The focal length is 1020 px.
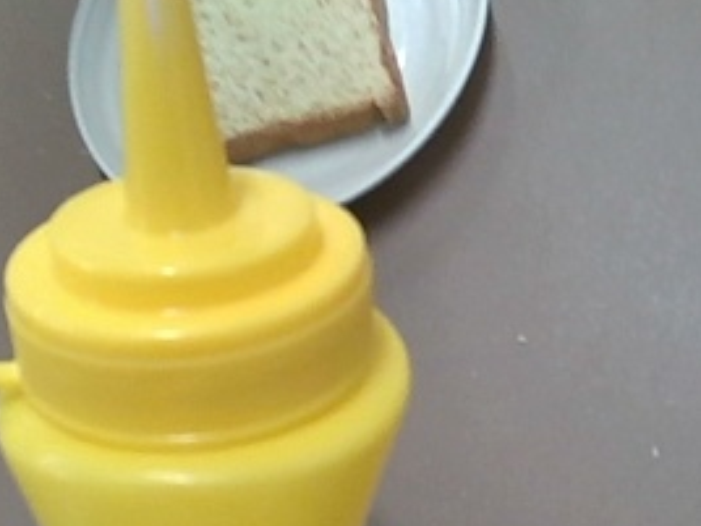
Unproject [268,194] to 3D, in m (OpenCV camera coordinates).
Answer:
(-0.009, -0.007, 0.109)

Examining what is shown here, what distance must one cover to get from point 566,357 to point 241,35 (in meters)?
0.207

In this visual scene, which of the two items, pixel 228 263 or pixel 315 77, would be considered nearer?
pixel 228 263

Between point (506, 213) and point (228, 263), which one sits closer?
point (228, 263)

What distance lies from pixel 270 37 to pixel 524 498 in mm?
232

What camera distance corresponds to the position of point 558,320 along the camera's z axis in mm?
408

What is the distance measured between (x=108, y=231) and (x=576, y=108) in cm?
36.2

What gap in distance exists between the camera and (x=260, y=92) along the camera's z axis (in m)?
0.462

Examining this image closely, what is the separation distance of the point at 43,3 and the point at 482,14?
245 millimetres

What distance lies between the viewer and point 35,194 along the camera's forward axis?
0.507 m

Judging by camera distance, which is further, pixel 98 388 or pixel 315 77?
pixel 315 77

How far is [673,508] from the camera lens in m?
0.369

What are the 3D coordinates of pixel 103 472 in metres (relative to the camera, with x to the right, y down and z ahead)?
(-0.025, 0.021, 0.098)

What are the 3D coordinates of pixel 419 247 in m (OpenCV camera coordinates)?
(0.029, -0.006, 0.437)

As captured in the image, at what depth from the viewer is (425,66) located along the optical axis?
1.488ft

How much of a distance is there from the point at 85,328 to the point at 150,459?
0.57 inches

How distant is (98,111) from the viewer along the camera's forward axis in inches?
19.09

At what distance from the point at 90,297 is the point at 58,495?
2.0 centimetres

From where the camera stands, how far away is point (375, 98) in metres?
0.444

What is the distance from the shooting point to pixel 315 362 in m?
0.101

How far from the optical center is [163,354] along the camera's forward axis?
0.096 metres
